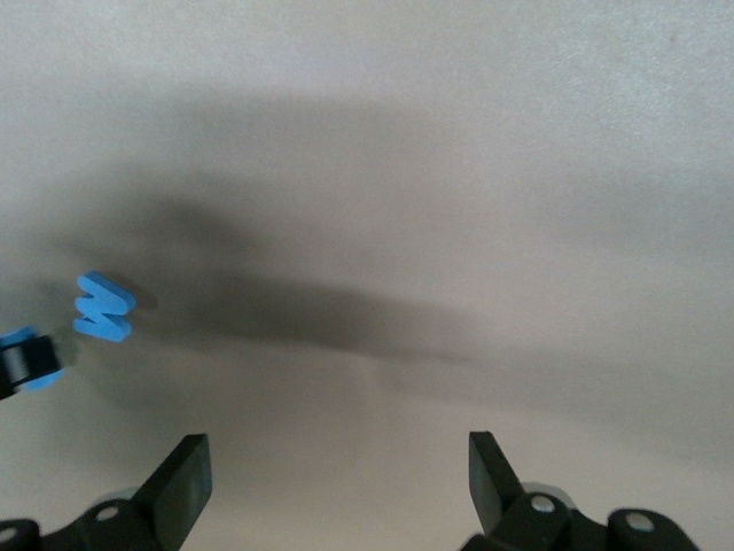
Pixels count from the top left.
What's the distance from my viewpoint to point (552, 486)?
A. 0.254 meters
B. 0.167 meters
A. 0.254 meters
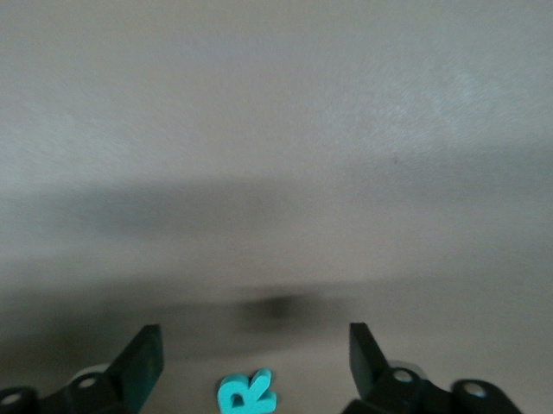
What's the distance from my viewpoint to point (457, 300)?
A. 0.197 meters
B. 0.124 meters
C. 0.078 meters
A. 0.197 meters
